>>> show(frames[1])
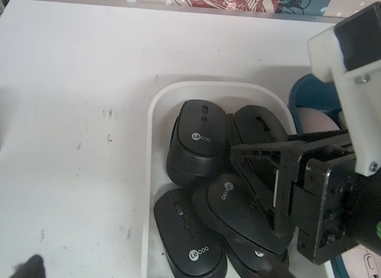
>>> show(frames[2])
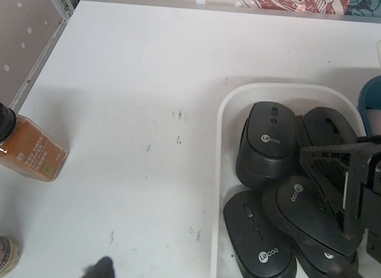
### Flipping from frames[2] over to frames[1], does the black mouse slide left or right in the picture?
Left

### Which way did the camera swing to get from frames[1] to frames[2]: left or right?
Left

